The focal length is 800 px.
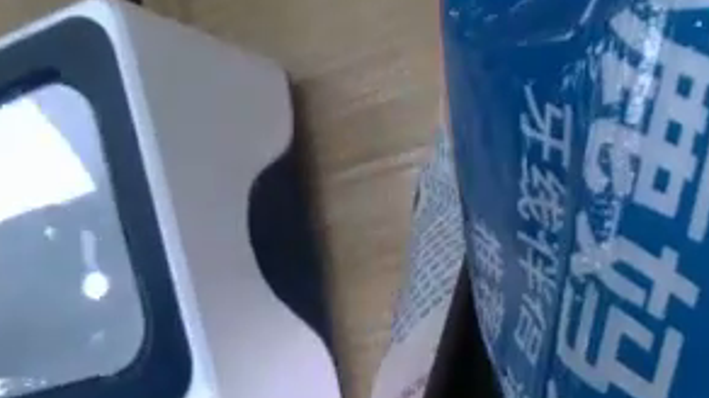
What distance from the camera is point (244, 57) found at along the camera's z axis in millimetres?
219

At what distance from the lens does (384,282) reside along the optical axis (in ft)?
0.689

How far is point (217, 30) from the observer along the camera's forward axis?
9.69 inches

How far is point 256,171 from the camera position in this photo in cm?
20.9

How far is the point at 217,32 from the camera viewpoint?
0.246 metres
